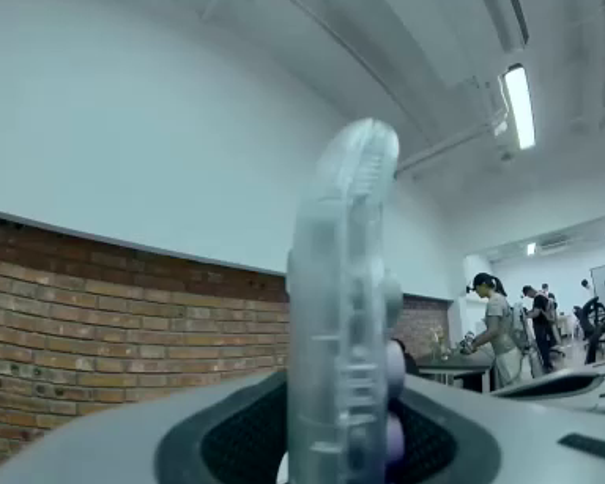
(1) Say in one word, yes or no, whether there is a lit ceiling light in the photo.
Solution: Yes
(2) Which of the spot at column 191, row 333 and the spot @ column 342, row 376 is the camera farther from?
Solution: spot at column 191, row 333
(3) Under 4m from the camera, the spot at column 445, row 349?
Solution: yes
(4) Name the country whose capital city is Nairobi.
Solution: Nairobi is the capital city of Kenya.
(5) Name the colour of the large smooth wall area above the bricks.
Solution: White, with a pale bluish tint
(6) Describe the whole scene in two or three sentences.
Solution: A translucent, pale gripper part stands upright in the middle of the view, in front of a grey surface with dark patches. Behind it is a wall with brick on its lower part and a smooth pale surface above. On the right, several people stand in a bright room near tables, under a lit ceiling light.
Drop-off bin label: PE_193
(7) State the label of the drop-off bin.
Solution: PE_193
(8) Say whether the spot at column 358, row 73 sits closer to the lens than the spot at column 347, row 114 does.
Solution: yes
